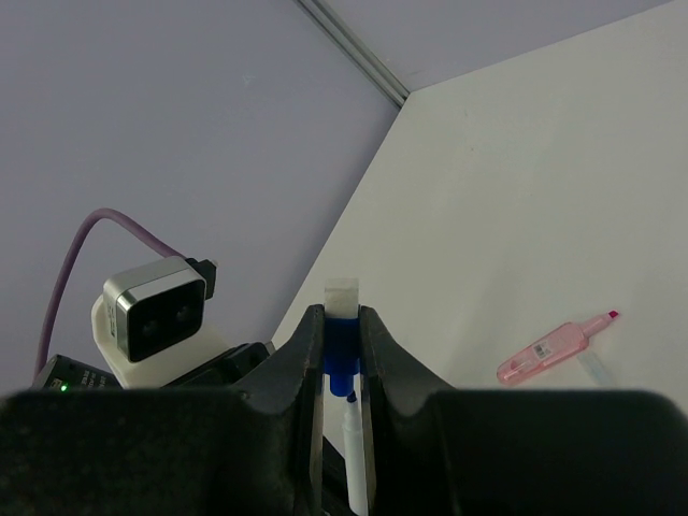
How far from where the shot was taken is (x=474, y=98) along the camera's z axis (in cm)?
68.3

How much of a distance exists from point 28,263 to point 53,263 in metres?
0.029

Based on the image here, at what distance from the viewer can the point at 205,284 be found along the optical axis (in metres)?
0.218

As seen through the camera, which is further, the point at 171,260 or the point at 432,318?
the point at 432,318

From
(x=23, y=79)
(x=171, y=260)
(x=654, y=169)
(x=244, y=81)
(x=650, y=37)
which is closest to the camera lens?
(x=171, y=260)

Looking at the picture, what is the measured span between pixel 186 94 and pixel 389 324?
48.8 cm

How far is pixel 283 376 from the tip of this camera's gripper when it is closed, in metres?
0.065

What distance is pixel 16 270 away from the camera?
587 millimetres

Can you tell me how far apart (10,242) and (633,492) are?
73.8 centimetres

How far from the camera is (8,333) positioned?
591 mm

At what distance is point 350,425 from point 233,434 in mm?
131

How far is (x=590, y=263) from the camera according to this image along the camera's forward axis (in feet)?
1.291

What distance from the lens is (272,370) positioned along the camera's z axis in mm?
89

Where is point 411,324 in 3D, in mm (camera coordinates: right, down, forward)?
(79, 77, 528)

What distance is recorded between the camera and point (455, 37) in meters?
0.685

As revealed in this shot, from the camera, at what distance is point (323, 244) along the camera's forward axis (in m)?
0.841

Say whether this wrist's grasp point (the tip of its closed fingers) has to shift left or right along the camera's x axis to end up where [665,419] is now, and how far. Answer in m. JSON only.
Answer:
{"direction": "right", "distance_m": 0.027}

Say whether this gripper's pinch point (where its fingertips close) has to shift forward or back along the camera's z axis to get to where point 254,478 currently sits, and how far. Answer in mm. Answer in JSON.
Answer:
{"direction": "back", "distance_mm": 103}

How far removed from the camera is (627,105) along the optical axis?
1.494 ft

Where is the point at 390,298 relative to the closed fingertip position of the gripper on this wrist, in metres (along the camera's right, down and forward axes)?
(0.060, 0.030, 0.432)

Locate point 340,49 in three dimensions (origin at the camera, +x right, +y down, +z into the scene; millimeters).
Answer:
(-15, -410, 806)

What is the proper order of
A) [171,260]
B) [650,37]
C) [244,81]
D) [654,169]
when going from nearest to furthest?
[171,260] → [654,169] → [650,37] → [244,81]

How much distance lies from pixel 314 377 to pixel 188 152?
684 mm

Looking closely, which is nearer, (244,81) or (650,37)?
(650,37)

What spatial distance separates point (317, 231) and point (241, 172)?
0.609 ft

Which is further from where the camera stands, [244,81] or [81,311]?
[244,81]

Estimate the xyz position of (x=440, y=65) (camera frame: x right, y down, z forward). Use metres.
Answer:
(0.166, -0.358, 0.757)
